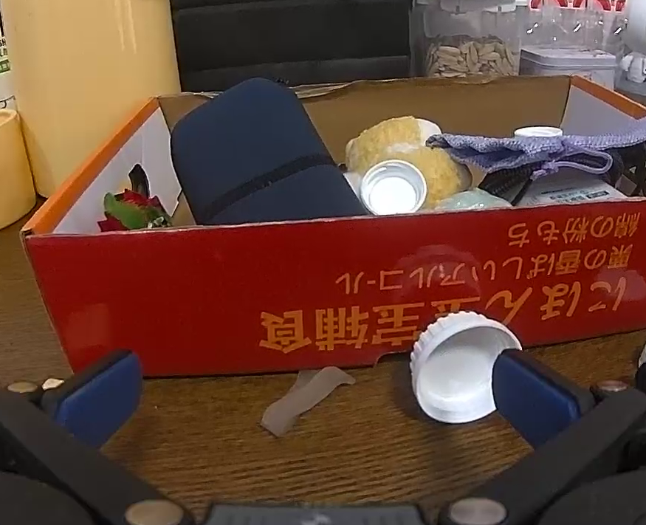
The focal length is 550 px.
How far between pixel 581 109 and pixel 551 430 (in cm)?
34.1

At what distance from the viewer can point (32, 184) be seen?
39.7 cm

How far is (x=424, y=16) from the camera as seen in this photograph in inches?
19.43

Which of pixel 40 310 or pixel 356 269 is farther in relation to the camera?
pixel 40 310

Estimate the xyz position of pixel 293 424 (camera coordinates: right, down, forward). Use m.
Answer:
(-0.011, 0.062, 0.203)

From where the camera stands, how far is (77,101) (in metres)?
0.363

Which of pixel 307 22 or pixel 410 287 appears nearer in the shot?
pixel 410 287

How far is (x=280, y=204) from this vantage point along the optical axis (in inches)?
9.24

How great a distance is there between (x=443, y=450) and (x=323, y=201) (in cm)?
11.4

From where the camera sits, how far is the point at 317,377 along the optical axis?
216 mm

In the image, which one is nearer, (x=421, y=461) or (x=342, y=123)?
(x=421, y=461)

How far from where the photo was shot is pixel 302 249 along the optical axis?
0.627 ft

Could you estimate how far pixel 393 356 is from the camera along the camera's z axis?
0.754ft

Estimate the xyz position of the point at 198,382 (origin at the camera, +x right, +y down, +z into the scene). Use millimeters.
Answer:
(-52, 51, 224)

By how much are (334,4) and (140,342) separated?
0.401m

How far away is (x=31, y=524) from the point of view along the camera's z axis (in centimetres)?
5.4

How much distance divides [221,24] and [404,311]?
1.290ft
